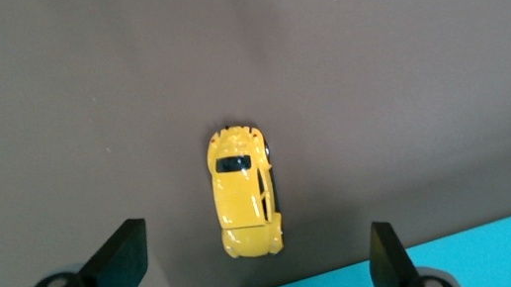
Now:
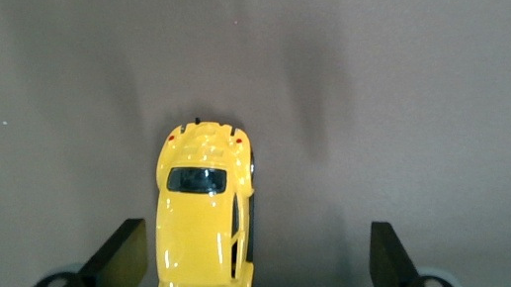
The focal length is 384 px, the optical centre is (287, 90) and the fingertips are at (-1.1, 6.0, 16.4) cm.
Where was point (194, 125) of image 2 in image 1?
[225, 130]
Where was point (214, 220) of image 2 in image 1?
[248, 187]
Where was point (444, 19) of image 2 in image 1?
[373, 33]
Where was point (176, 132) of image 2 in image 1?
[215, 136]
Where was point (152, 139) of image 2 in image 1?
[201, 143]
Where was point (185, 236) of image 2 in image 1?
[232, 200]
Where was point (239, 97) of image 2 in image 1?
[251, 107]
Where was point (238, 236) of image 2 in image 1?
[265, 194]
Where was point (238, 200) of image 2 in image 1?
[261, 172]
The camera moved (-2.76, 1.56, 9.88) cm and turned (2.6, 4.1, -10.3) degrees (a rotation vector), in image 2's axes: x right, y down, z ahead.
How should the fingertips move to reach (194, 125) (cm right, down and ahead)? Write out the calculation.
In image 1: (225, 130)
Lens distortion: small
Without the rotation = (225, 130) rotated by (-2.6, -4.1, 10.3) degrees = (188, 134)
Parallax in y = 134 − 125 = 9 px, too small to triangulate
Depth by eye ≈ 18.7 cm
Right of the camera = (x − centre x) × depth ÷ focal length = (194 − 287) × 18.7 ÷ 384 = -4.5 cm
Down from the camera = (y − centre y) × depth ÷ focal length = (125 − 90) × 18.7 ÷ 384 = 1.7 cm
From the fingertips = (right, down, depth) − fingertips = (-4.5, 1.7, 18.7) − (-1.1, 6.0, 16.4) = (-3.4, -4.3, 2.3) cm
Between the fingers? no
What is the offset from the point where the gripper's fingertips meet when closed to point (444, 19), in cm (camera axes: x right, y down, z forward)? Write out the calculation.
In image 1: (373, 33)
Lens distortion: small
Without the rotation = (373, 33) rotated by (-2.6, -4.1, 10.3) degrees = (351, 65)
Parallax in x = 351 − 444 = -93 px
Pixels from centre = 351 − 287 = 64 px
Depth = (focal length × move right − pixels from centre × move ahead) ÷ parallax = (384 × (-2.76) − 64 × 9.88) ÷ (-93) = (-1059.84 − 632.32) ÷ (-93) = -1692.16 ÷ (-93) = 18.2 cm
Right of the camera = (x − centre x) × depth ÷ focal length = (444 − 287) × 18.2 ÷ 384 = 7.4 cm
Down from the camera = (y − centre y) × depth ÷ focal length = (19 − 90) × 18.2 ÷ 384 = -3.4 cm
From the fingertips = (right, down, depth) − fingertips = (7.4, -3.4, 18.2) − (-1.1, 6.0, 16.4) = (8.5, -9.4, 1.8) cm
Between the fingers? no
